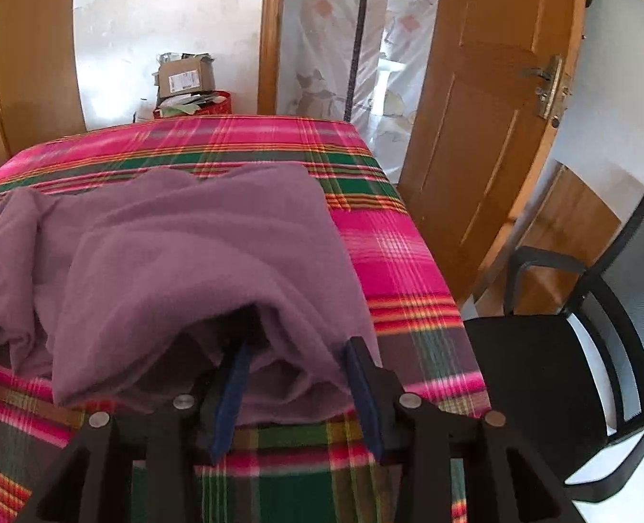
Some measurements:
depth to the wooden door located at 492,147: 74 cm
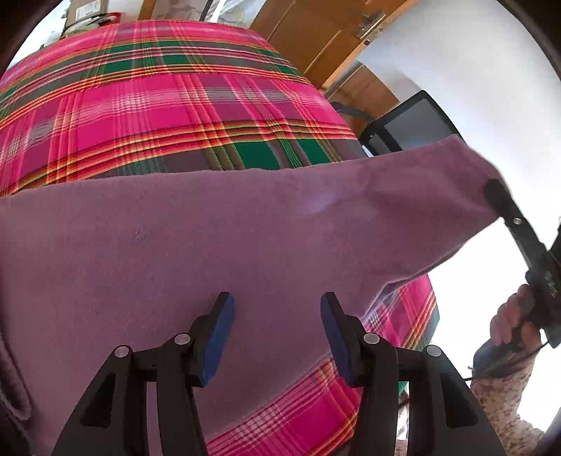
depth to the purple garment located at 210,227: 13 cm
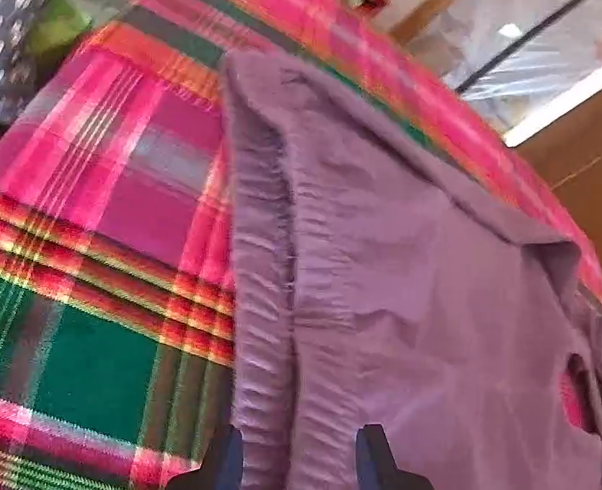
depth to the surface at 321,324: 18 cm
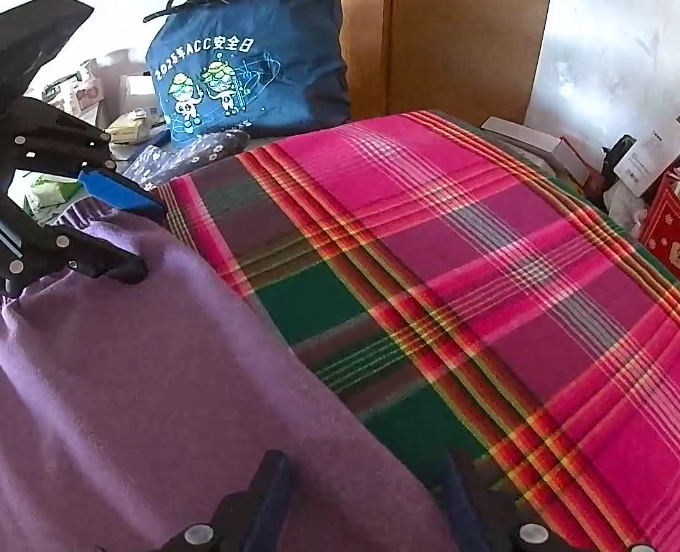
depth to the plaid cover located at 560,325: 15 cm
